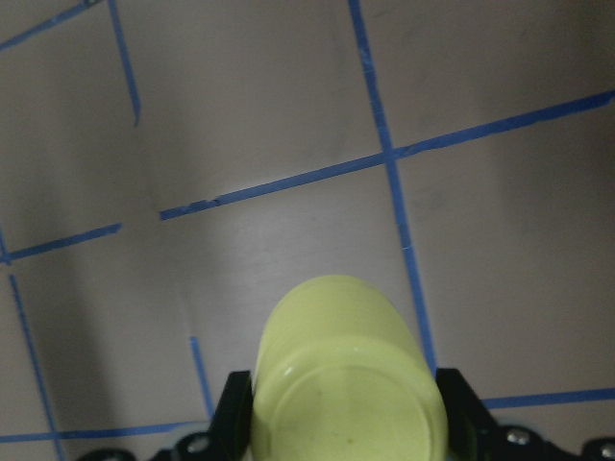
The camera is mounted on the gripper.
Is the spot at pixel (154, 226) nearer the camera than the spot at pixel (460, 121), or is it the reverse?
the spot at pixel (460, 121)

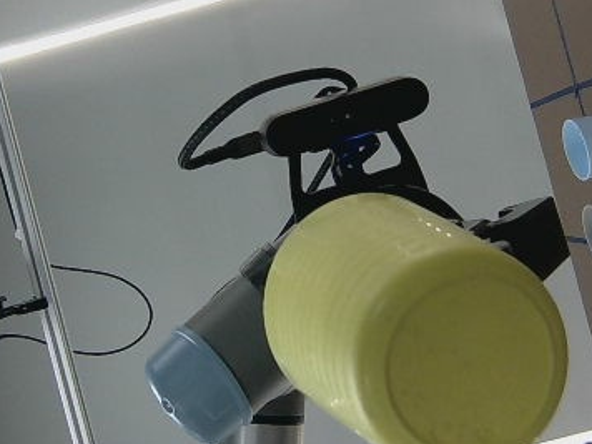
Is the spot at pixel (401, 210) nearer the camera than the spot at pixel (503, 300), or is it the reverse?
the spot at pixel (503, 300)

